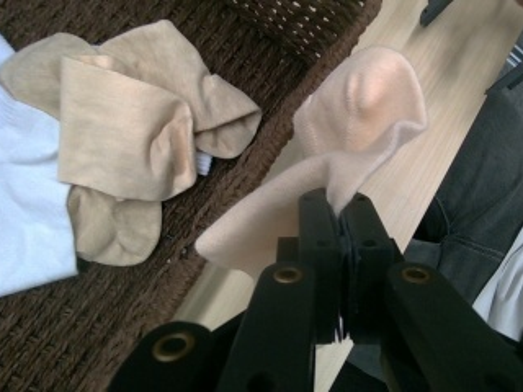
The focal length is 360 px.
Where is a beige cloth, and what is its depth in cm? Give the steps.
Location: (139, 102)
Endpoints: (59, 177), (188, 43)
Size in pixels = √((188 − 59)² + (177 − 43)²) = 186 px
Physical size ≈ 12.9 cm
Depth = focal length × physical size / size in pixels = 360 × 12.9 / 186 = 25.0 cm
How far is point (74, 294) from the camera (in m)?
0.248
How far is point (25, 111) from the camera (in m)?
0.231
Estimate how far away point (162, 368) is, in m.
0.052
